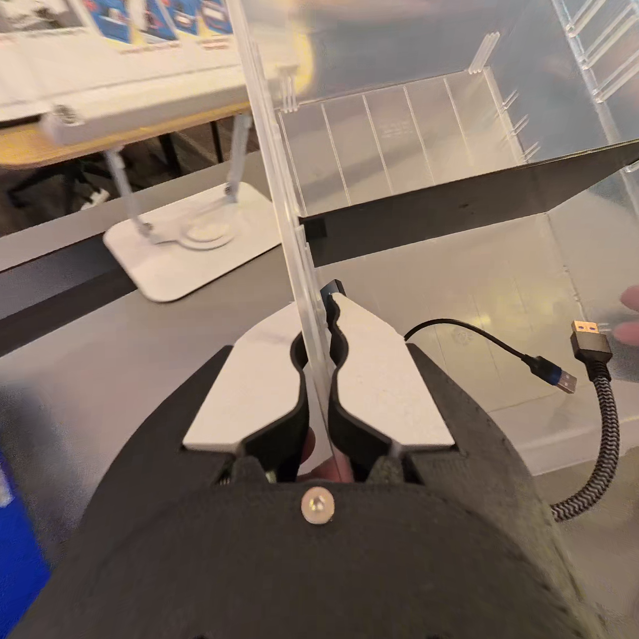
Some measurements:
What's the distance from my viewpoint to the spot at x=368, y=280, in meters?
0.197 meters.
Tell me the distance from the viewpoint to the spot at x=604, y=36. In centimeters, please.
14.9 centimeters.
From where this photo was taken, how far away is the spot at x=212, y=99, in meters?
0.235 meters.
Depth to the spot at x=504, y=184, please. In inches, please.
5.5 inches.
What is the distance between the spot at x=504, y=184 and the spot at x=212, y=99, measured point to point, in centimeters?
24.5 centimeters.
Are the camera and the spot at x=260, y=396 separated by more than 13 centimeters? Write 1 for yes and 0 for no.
0
